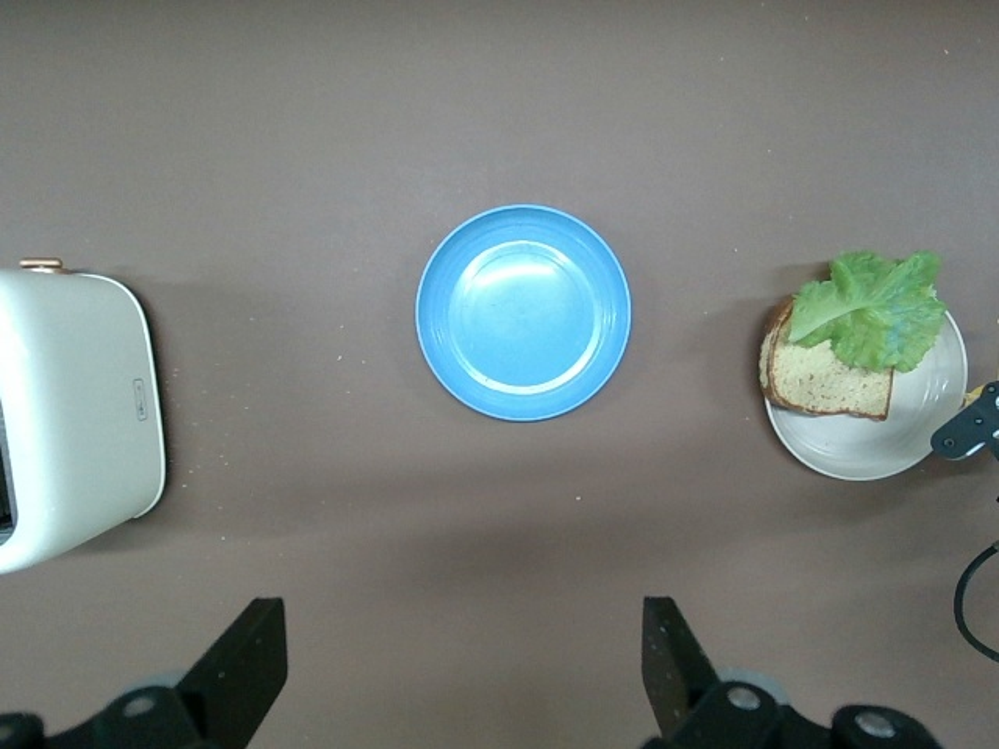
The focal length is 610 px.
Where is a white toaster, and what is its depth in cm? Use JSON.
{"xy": [81, 425], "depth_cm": 45.7}
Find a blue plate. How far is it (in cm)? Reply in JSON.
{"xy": [522, 297], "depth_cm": 57.5}
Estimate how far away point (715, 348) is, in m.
0.59
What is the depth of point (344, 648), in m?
0.61
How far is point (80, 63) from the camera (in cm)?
54.8
